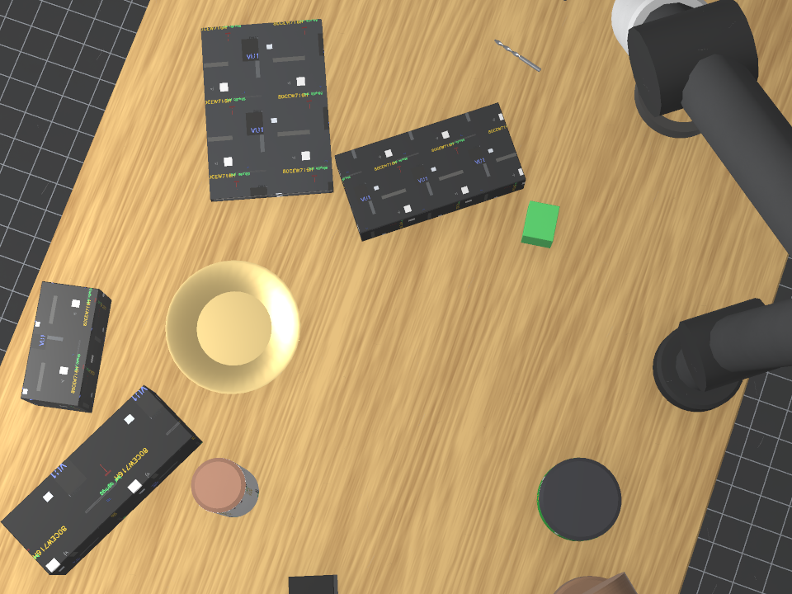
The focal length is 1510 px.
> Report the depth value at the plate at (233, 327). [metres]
1.62
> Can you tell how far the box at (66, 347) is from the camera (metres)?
1.55
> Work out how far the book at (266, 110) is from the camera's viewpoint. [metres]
1.65
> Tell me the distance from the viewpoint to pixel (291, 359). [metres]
1.60
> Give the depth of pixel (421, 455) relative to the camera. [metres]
1.59
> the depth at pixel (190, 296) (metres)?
1.61
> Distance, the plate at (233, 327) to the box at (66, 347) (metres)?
0.18
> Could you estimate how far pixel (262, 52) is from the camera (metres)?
1.66
